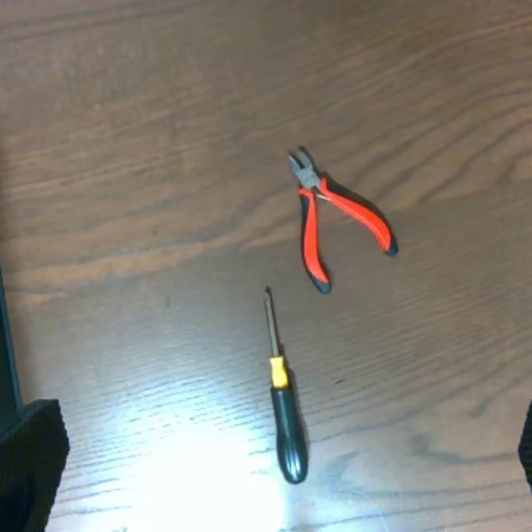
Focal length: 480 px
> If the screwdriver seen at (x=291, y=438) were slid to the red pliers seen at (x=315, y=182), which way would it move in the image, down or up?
Up
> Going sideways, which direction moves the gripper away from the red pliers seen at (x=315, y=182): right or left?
Left
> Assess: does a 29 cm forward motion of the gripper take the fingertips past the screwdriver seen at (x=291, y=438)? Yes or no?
Yes
